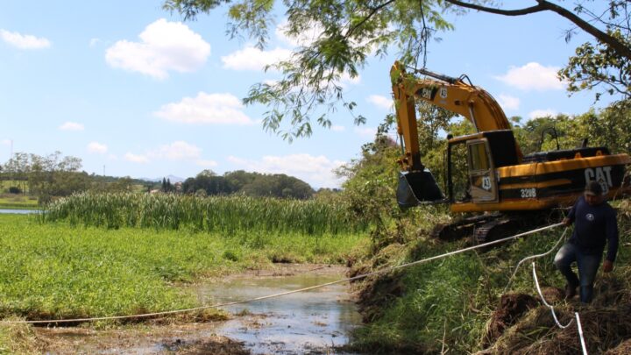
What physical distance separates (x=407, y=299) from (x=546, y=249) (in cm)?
217

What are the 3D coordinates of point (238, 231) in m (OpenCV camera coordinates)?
(-2.86, 2.03, 22.72)

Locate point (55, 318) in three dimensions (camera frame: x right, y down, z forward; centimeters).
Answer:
(-365, 198, 855)

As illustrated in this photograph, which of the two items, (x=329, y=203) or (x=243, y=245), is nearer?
(x=243, y=245)

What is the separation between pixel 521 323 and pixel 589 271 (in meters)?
0.95

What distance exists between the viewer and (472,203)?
36.7 feet

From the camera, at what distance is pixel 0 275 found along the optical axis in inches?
377

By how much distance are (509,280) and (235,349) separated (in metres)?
3.67

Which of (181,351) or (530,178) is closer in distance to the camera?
(181,351)

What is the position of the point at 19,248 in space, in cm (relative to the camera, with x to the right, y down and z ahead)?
(-628, 151, 1291)

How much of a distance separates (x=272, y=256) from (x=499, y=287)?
445 inches

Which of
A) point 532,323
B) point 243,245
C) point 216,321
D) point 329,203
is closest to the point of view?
point 532,323

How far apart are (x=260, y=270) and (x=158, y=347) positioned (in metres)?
8.83

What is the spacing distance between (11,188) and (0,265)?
76484mm

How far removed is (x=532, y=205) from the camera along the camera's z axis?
991cm

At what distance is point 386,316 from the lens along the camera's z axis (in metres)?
9.42

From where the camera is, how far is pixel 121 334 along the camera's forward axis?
823 cm

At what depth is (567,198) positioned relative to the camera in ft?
32.0

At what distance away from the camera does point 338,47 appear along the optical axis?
9.29 metres

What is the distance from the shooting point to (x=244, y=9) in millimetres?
9688

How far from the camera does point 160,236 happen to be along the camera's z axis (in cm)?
1938

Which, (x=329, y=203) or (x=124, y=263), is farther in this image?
(x=329, y=203)

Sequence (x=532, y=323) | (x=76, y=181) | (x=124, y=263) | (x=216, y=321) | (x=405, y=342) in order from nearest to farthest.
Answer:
(x=532, y=323)
(x=405, y=342)
(x=216, y=321)
(x=124, y=263)
(x=76, y=181)
